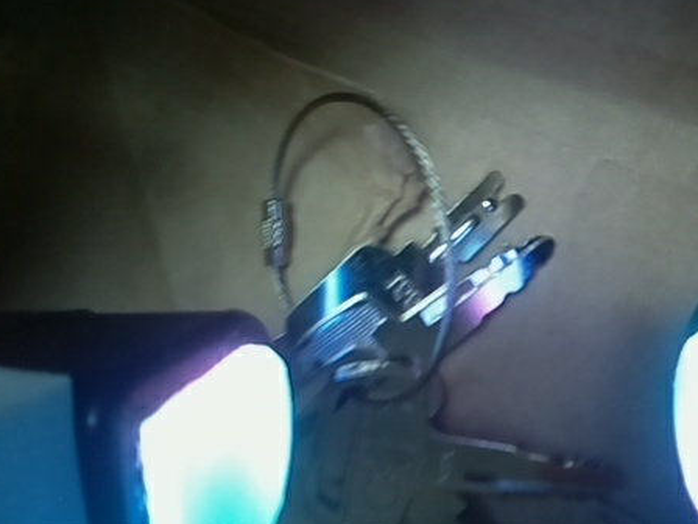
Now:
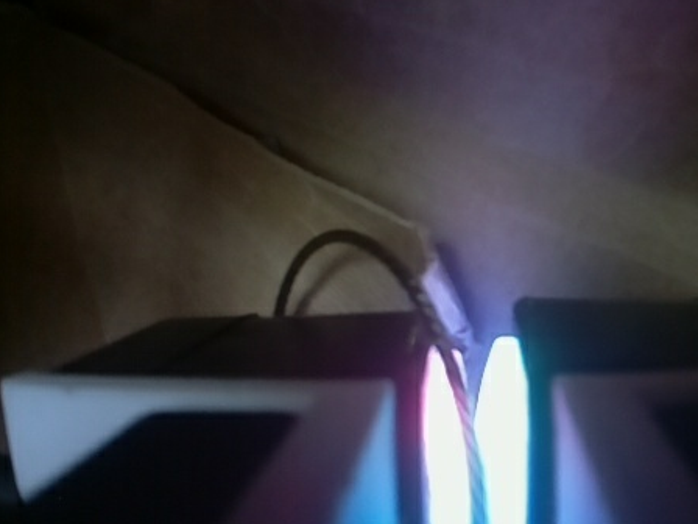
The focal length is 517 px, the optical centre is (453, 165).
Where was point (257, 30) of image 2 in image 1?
out of view
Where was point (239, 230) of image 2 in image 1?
[249, 117]
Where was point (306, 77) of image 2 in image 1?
[299, 4]
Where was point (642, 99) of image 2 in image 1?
[535, 12]
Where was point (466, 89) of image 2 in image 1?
[415, 10]
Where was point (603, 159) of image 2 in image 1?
[512, 58]
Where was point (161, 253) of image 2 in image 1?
[189, 137]
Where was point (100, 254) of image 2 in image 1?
[141, 140]
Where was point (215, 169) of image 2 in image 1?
[231, 74]
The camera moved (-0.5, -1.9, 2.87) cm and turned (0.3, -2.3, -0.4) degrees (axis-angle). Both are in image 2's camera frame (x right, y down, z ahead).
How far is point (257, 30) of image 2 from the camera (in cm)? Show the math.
In image 1: out of view, so can't triangulate
Depth by eye ≈ 7.6 cm
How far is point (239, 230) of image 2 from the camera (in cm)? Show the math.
In image 1: (249, 117)
Lens distortion: small
Without the rotation = (249, 117) rotated by (-0.3, 2.3, 0.4) degrees = (273, 119)
Disparity in y = 119 - 230 = -111 px
Pixels from centre = 119 - 165 = -46 px
Depth = (focal length × move down - pixels from centre × move ahead) / disparity = (517 × (-1.9) - (-46) × 2.87) / (-111) = (-982.3 - (-132.02)) / (-111) = -850.28 / (-111) = 7.7 cm
